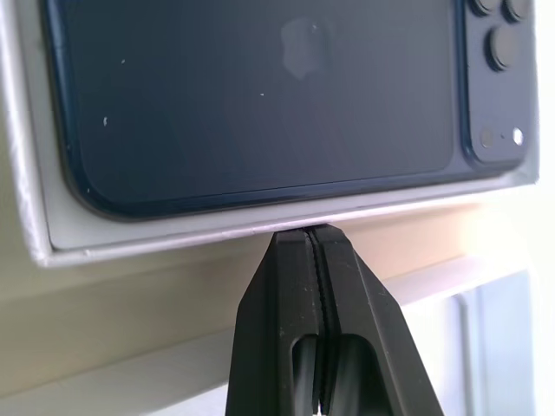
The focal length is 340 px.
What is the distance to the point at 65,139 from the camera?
0.226 ft

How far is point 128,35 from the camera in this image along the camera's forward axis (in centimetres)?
7.2

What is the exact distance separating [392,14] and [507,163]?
0.232 ft

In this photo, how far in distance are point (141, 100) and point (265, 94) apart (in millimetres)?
29

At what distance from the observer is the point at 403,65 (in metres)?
0.10

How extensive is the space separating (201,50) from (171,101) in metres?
0.01

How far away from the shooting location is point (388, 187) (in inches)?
4.08

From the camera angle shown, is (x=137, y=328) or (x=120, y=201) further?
(x=137, y=328)

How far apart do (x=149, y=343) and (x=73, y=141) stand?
6.4 cm

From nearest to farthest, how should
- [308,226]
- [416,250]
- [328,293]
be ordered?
[328,293], [308,226], [416,250]

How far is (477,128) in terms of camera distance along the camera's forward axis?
116mm

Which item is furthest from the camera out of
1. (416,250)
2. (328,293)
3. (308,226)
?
(416,250)

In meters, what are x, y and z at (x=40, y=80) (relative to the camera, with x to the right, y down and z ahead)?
(-0.047, -0.026, 0.068)

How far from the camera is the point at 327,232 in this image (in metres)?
0.09

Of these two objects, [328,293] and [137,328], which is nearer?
[328,293]

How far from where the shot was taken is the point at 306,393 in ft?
0.20

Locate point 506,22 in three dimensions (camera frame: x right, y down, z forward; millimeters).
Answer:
(84, -67, 121)

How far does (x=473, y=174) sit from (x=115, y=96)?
4.53 inches

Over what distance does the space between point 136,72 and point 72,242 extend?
0.129ft

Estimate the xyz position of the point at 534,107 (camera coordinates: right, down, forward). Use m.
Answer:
(0.099, -0.038, 0.128)

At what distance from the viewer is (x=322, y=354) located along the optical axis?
61mm

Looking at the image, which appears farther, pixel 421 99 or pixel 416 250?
pixel 416 250

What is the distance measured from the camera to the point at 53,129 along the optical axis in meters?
0.07
